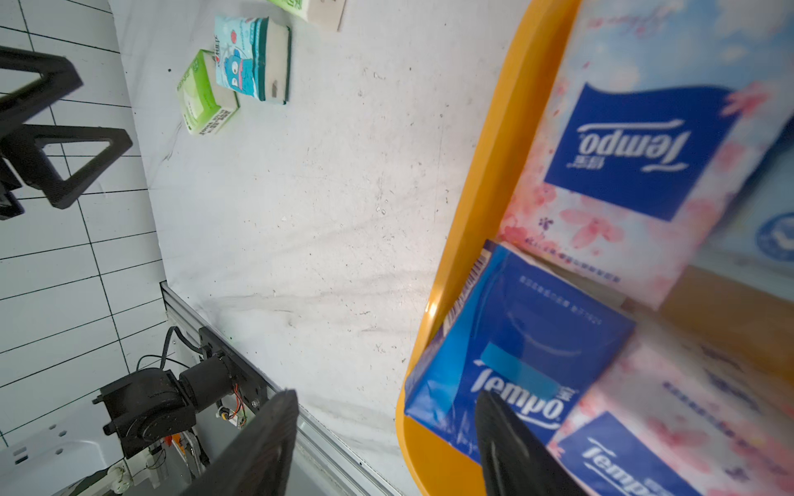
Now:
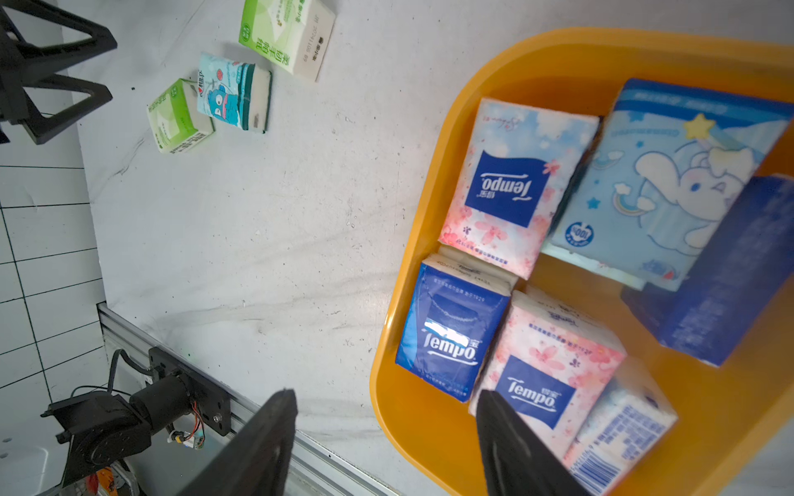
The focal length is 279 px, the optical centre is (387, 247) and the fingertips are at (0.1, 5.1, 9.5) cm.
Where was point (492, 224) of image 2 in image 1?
[595, 214]
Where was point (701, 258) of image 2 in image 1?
out of view
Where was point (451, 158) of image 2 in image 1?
[521, 111]
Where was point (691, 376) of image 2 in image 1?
out of view
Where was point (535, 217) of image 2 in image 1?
[691, 202]
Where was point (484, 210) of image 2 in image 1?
[581, 190]
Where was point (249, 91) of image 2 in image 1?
[264, 52]
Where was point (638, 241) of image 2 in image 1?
out of view
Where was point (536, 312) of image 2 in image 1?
[686, 367]
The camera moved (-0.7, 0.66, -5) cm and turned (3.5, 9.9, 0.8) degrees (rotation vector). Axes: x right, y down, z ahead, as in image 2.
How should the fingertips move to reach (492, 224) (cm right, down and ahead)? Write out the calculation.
In image 1: (595, 214)
Lens distortion: small
Without the rotation = (595, 214) rotated by (-3.5, -9.9, -0.8) degrees = (527, 231)
Shift in x = 527 - 492 = 35 px
Pixels from centre = 527 - 387 = 140 px
Depth = (focal length · move right - pixels from centre · move ahead) / shift = (279 · (-0.7) - 140 · (-5)) / 35 = (-195.3 - (-700)) / 35 = 504.7 / 35 = 14.4 cm
Right of the camera = (x - centre x) · depth / focal length = (492 - 387) · 14.4 / 279 = 5.4 cm
Down from the camera = (y - centre y) · depth / focal length = (224 - 247) · 14.4 / 279 = -1.2 cm
Offset = (right, down, depth) - fingertips = (5.4, -1.2, 14.4) - (0.1, 5.1, 9.5) = (5.3, -6.3, 4.9) cm
Between the fingers? no
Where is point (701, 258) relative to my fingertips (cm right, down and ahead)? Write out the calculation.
In image 1: out of view, so can't triangulate
Depth by eye ≈ 11.6 cm
Right of the camera ≈ 13.2 cm
Down from the camera ≈ 0.4 cm
Offset = (right, down, depth) - fingertips = (13.2, 0.4, 11.6) - (0.1, 5.1, 9.5) = (13.1, -4.7, 2.1) cm
Between the fingers? no
